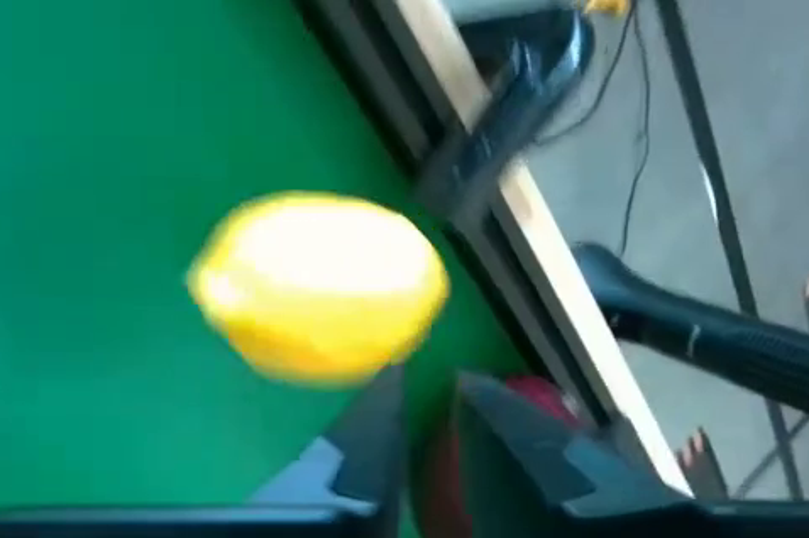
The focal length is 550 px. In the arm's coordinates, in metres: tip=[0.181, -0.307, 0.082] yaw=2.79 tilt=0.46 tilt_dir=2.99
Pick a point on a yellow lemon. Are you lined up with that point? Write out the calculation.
Yellow lemon: at (317, 278)
Going straight down, the gripper lands at: (356, 332)
Error right in the picture ≈ -0.010 m
Error up in the picture ≈ 0.016 m
Picture right, in the arm's axes = (cos(yaw), sin(yaw)) = (cos(2.79), sin(2.79)) = (-0.939, 0.344)
Picture up, in the arm's axes = (-sin(yaw), cos(yaw)) = (-0.344, -0.939)
Move = error right × picture right + error up × picture up = -0.010 × (-0.939, 0.344) + 0.016 × (-0.344, -0.939) = (0.004, -0.018) m
New position = tip + move = (0.181, -0.307) + (0.004, -0.018) = (0.185, -0.325) m
Distance to move = √(0.004² + (-0.018)²) = 0.018 m
Lined up (within 0.02 m)? 0.018 < 0.02, so yes
